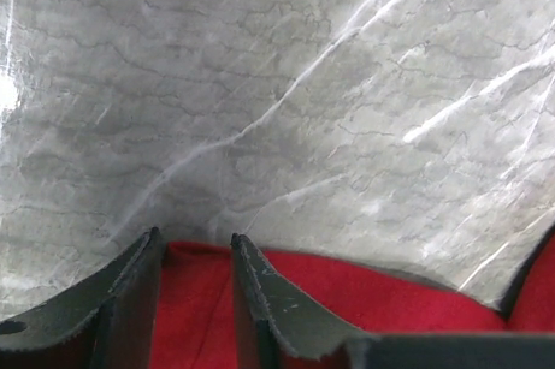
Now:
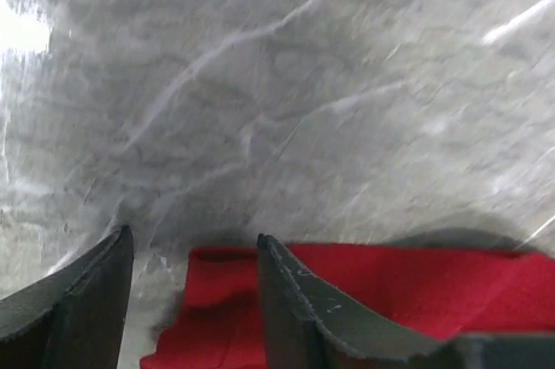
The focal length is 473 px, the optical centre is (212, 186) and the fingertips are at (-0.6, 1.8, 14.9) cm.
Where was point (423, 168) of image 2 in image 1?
[364, 242]
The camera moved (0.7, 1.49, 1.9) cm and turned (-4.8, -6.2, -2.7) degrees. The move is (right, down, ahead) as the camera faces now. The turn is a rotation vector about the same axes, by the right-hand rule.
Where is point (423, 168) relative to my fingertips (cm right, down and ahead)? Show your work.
Same point in image 1: (364, 242)
Lens distortion: small
Without the rotation = (364, 242) rotated by (4.8, 6.2, 2.7) degrees = (419, 212)
Parallax in y = 212 - 168 = 44 px
Pixels from centre = 212 - 186 = 26 px
Depth = (focal length · move down - pixels from centre · move ahead) / parallax = (473 · 1.49 - 26 · 1.9) / 44 = (704.77 - 49.4) / 44 = 655.37 / 44 = 14.9 cm
Right of the camera = (x - centre x) · depth / focal length = (423 - 212) · 14.9 / 473 = 6.6 cm
Down from the camera = (y - centre y) · depth / focal length = (168 - 186) · 14.9 / 473 = -0.6 cm
From the fingertips = (right, down, depth) - fingertips = (6.6, -0.6, 14.9) - (-0.6, 1.8, 14.9) = (7.2, -2.4, 0.0) cm
Between the fingers? no
